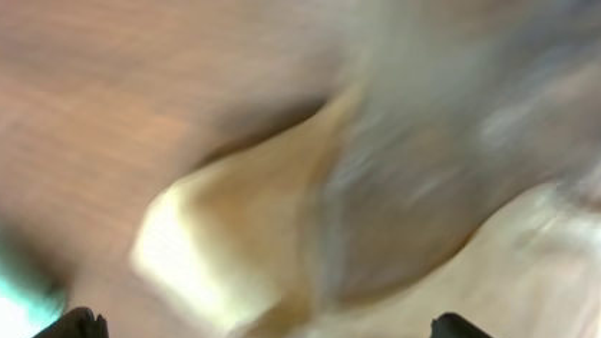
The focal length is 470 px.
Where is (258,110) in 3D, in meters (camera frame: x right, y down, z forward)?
(-0.013, -0.017, 0.140)

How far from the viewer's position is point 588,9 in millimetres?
109

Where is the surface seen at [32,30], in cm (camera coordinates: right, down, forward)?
(-8.8, -4.6, 14.8)

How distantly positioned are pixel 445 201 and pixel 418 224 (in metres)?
0.011

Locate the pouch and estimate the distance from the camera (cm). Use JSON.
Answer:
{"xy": [398, 238], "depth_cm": 14.6}

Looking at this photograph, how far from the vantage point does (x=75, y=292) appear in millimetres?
195

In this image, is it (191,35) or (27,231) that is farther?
(27,231)

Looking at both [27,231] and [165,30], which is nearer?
[165,30]

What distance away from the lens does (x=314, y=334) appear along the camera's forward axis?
0.170 m

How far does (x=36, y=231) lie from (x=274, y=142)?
0.378ft

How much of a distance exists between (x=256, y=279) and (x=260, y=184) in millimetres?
38

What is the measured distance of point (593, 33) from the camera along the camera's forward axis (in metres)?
0.111

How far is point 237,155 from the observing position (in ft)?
0.483

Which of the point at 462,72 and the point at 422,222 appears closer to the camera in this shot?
the point at 462,72

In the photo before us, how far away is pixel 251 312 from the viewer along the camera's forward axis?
0.563ft

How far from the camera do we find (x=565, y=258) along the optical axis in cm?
13.5

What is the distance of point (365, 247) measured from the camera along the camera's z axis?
150 millimetres

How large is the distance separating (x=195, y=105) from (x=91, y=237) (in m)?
0.077
